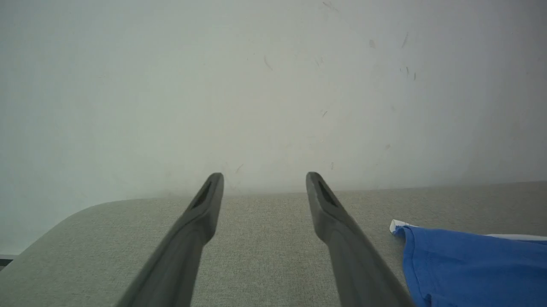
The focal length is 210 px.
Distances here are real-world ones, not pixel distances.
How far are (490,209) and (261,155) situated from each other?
0.425 metres

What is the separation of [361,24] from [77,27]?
1.769 feet

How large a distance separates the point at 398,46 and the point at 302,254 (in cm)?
41.0

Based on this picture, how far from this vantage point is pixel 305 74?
16.63 inches

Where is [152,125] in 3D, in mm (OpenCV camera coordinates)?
(-272, -55, 475)

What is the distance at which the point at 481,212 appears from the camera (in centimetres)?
30.7

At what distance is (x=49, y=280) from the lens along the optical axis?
0.795ft

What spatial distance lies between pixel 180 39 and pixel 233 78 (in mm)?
120

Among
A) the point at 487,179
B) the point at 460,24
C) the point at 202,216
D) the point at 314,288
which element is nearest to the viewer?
the point at 202,216

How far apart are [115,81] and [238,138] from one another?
282mm

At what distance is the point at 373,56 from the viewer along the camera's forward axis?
0.405 m

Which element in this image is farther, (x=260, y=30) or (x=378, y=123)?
(x=378, y=123)

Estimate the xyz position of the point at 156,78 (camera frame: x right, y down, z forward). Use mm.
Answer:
(-240, -146, 428)

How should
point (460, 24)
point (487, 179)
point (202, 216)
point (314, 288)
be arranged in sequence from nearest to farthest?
point (202, 216) < point (314, 288) < point (460, 24) < point (487, 179)

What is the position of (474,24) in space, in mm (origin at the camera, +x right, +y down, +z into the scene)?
(382, -237, 373)

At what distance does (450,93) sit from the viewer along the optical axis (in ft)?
1.428

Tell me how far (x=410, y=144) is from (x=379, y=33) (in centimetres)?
26.5

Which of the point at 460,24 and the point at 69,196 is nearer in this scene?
the point at 460,24

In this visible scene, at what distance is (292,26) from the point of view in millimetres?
382

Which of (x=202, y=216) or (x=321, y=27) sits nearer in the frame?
(x=202, y=216)

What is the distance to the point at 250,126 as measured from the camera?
1.563 ft

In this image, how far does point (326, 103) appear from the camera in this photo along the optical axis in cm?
45.0

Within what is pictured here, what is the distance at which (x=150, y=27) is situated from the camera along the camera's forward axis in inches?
15.14
